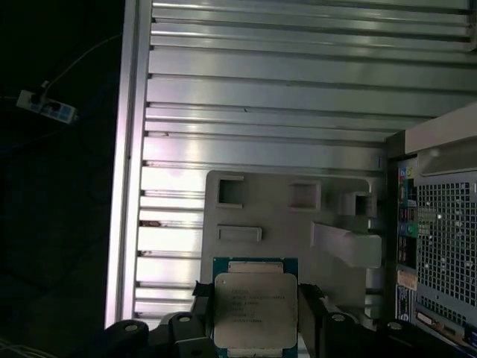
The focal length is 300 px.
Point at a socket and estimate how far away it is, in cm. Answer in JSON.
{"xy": [47, 107], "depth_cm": 118.0}
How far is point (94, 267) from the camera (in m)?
1.174
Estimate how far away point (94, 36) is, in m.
1.227
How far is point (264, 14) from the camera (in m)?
0.408
